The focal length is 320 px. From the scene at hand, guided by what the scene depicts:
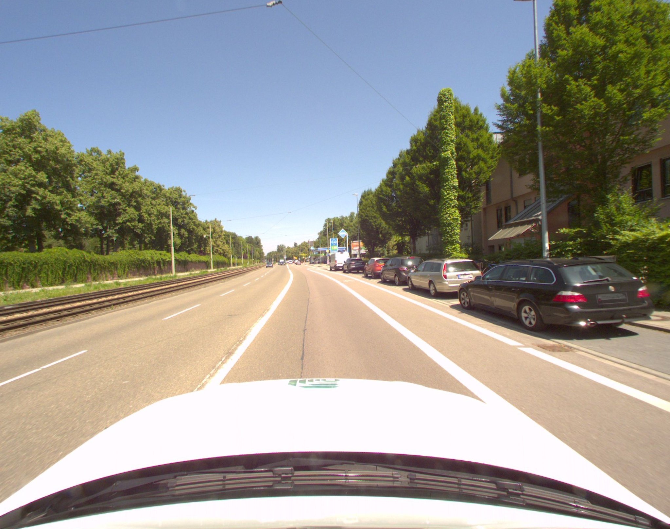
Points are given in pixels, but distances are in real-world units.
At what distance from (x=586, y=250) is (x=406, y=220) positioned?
56.3 feet

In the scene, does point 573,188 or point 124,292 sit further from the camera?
point 124,292

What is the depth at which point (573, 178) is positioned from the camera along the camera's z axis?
11012mm

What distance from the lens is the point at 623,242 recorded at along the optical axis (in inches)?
356

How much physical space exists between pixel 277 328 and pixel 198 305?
227 inches

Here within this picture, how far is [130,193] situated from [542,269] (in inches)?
1756

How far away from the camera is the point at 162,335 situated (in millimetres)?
6510

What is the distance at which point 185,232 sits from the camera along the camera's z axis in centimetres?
6009

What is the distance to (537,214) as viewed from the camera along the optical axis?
648 inches

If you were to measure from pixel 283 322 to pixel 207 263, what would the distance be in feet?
223

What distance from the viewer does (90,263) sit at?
28223mm

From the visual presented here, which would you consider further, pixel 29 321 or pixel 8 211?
pixel 8 211

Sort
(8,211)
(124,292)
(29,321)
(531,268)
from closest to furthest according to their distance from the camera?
(531,268) → (29,321) → (124,292) → (8,211)

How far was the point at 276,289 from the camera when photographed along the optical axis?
16250 millimetres

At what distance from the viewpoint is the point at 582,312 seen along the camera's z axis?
619 centimetres

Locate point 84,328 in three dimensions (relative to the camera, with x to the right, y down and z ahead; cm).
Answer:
(-640, 160, 759)

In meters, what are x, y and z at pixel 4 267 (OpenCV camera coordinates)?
(-22.77, 0.20, 20.02)

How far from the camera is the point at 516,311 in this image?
7534mm

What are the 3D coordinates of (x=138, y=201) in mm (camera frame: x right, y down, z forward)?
(-25485, -8056, 38883)

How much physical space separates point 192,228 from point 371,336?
202 ft

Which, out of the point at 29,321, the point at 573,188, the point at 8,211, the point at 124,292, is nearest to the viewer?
the point at 29,321

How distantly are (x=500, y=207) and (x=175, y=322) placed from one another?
2415 centimetres

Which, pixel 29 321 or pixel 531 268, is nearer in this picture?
pixel 531 268
